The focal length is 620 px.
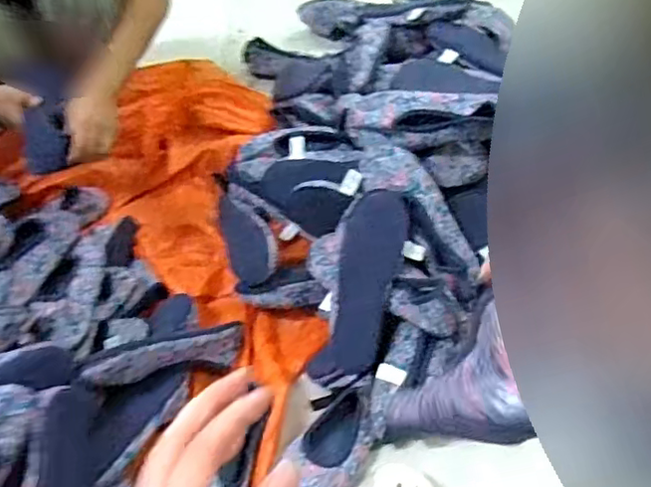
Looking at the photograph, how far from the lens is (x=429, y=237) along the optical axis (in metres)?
0.907

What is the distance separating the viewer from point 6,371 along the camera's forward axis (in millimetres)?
766

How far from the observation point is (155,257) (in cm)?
107.0

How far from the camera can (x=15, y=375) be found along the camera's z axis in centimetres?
76.2

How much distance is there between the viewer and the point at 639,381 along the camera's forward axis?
0.779 meters

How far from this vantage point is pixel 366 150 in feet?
3.138

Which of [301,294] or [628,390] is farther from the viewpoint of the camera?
[301,294]

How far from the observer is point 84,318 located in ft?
2.874

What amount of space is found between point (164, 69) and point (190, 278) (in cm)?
42.6

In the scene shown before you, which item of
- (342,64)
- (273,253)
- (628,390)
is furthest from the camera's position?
(342,64)

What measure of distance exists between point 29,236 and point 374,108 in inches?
21.23

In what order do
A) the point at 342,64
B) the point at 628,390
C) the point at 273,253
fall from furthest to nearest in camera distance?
1. the point at 342,64
2. the point at 273,253
3. the point at 628,390

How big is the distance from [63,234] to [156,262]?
0.504 ft

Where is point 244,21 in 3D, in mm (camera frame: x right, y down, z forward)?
(-202, -557, 1618)

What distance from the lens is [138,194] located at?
116.3 centimetres

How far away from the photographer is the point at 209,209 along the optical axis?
1161 mm

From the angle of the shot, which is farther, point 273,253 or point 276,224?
point 276,224

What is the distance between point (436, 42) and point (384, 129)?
35.6 cm

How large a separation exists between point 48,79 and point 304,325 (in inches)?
23.09

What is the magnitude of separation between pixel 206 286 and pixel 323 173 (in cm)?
27.3

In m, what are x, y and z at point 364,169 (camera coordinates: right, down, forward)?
(0.061, -0.113, 0.956)

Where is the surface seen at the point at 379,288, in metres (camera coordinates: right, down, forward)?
(0.078, 0.065, 0.893)

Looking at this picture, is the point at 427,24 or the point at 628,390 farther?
the point at 427,24
